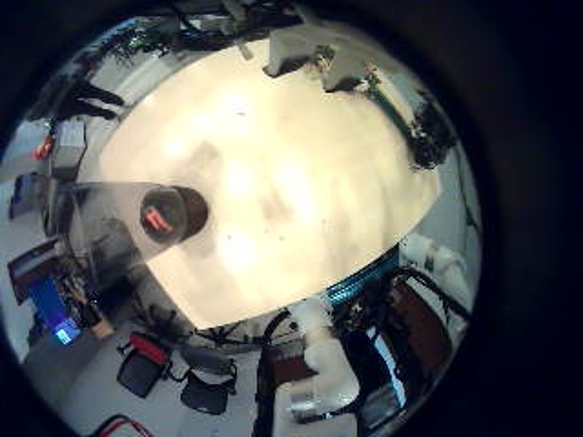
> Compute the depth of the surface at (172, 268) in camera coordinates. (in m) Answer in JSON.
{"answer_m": 0.368}
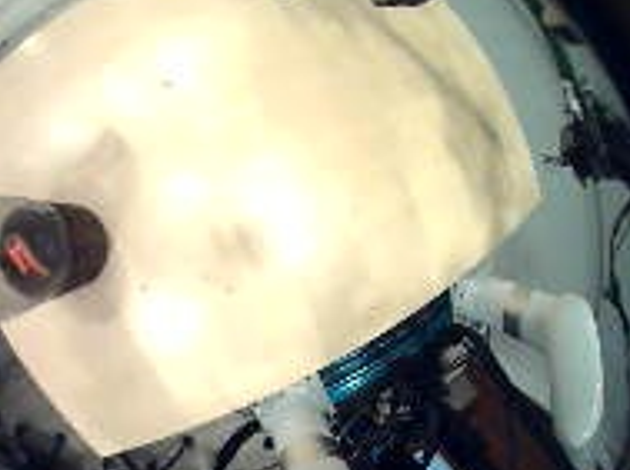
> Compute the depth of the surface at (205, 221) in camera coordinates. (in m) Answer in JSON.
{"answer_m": 0.300}
